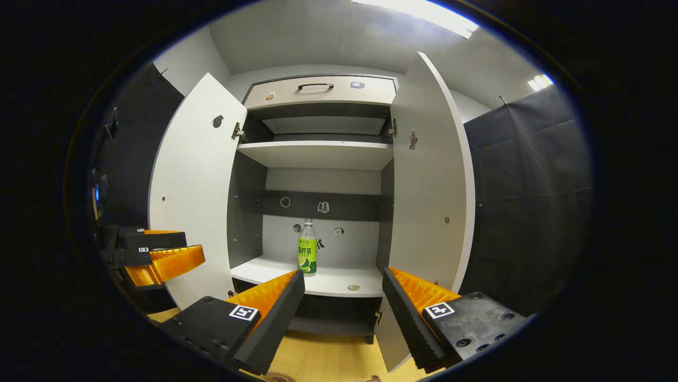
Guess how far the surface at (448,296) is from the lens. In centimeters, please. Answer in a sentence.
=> The range from the camera to the surface at (448,296) is 7.6 cm.
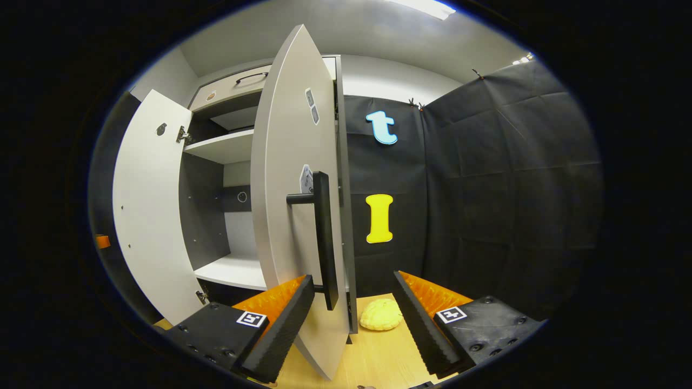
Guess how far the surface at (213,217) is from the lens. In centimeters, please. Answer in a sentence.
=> The range from the camera to the surface at (213,217) is 51.3 cm.
